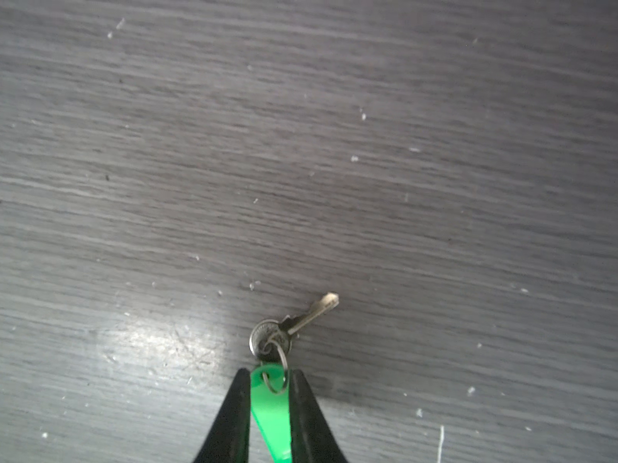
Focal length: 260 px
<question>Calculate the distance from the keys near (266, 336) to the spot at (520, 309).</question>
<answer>Around 9.8 centimeters</answer>
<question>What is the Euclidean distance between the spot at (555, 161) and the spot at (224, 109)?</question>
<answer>Around 12.1 centimeters</answer>
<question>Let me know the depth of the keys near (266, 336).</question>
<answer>Around 10.3 centimeters</answer>
